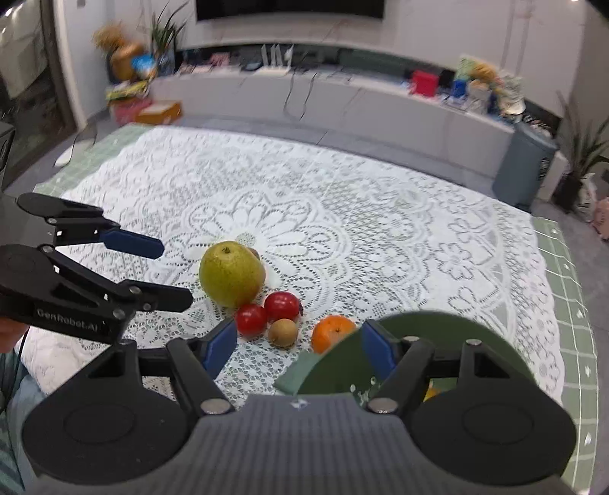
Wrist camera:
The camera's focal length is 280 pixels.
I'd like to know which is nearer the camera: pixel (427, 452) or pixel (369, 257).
Pixel (427, 452).
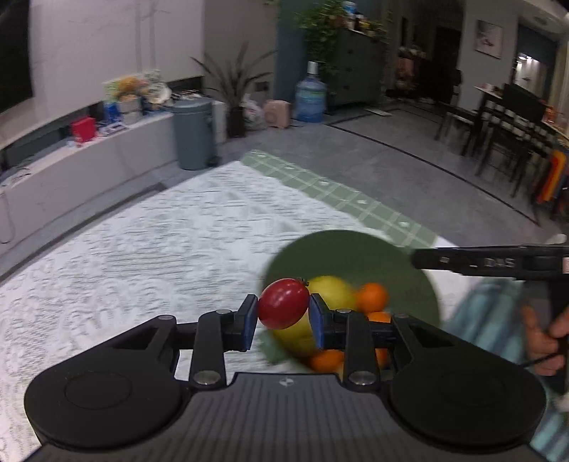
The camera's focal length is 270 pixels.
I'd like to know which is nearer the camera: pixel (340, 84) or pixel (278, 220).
Pixel (278, 220).
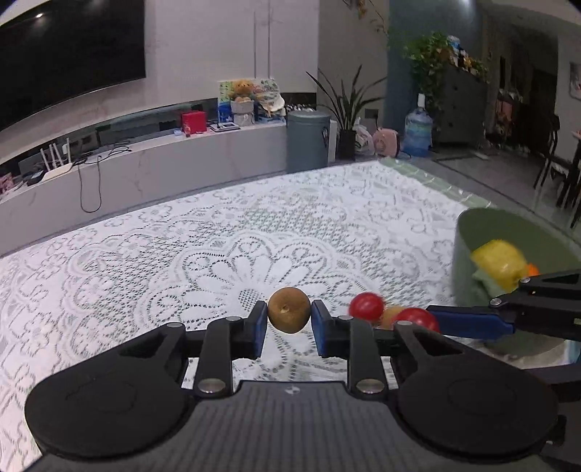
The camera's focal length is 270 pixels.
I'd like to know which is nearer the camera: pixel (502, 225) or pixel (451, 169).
Pixel (502, 225).
